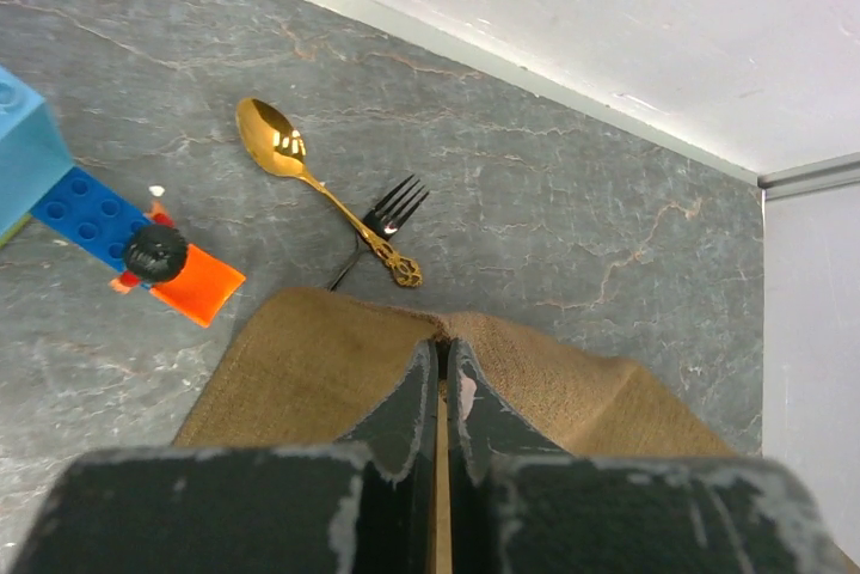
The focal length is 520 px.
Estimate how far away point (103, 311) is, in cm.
27.9
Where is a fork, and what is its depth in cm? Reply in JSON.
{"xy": [387, 215], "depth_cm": 36.6}
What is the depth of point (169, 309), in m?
0.296
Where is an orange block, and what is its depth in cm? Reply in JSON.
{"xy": [197, 292], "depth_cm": 26.6}
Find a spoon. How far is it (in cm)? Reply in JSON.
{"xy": [271, 140], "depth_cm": 30.9}
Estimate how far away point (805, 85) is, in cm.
45.5
